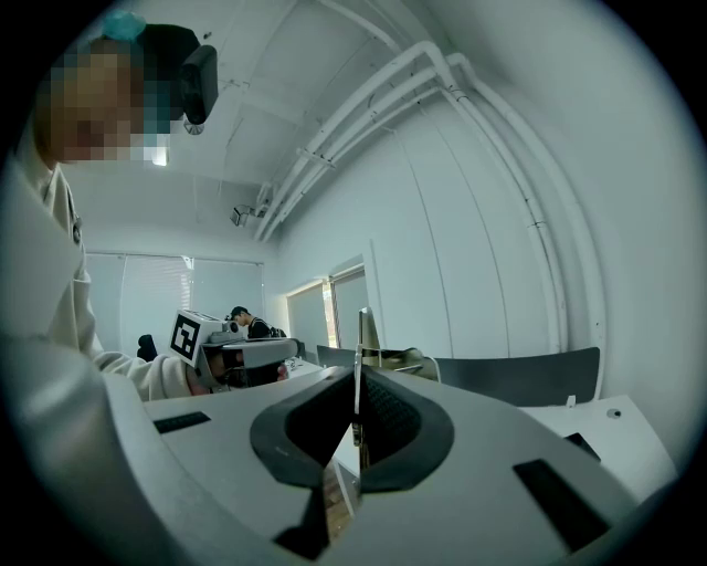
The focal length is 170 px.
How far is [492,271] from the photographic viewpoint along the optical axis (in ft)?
2.32

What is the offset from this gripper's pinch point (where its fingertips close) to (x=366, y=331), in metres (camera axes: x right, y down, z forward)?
(0.017, -0.009, 0.037)

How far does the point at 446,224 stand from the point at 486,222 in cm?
22.6

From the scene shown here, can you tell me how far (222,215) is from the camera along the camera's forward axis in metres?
2.44

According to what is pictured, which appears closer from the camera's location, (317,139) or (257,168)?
(317,139)

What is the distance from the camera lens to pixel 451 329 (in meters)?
0.85

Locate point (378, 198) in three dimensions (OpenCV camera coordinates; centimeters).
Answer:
(19.0, -68.2, 127.6)

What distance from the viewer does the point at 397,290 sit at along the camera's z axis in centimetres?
112.6

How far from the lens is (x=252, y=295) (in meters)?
2.60

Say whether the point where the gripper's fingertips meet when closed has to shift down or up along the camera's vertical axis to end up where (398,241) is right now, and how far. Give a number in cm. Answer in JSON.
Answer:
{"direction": "up", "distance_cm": 33.5}

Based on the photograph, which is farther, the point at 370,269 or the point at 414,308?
the point at 370,269

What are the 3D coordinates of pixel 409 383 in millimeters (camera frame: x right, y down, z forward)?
(28, 53, 77)

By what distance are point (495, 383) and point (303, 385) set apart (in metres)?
0.91

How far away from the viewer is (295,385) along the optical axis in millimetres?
77

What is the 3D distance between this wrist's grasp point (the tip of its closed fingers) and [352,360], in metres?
1.30

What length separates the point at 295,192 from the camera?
71.59 inches

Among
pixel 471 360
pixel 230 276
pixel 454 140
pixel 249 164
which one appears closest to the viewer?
pixel 471 360

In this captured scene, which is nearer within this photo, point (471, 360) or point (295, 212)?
point (471, 360)

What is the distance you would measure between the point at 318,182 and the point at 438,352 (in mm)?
2296

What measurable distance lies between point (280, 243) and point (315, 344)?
6.483 feet

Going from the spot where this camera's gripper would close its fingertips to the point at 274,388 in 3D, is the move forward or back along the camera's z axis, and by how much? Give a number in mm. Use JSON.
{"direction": "back", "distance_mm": 36}

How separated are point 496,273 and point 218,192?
403.9 centimetres

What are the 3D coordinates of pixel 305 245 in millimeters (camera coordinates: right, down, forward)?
(-665, -479, 2154)

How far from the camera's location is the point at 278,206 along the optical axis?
88.00 inches

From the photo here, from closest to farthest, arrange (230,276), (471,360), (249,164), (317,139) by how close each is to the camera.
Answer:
(471,360) → (317,139) → (249,164) → (230,276)

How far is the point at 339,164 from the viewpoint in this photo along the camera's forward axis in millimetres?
1697

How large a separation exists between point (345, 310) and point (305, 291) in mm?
857
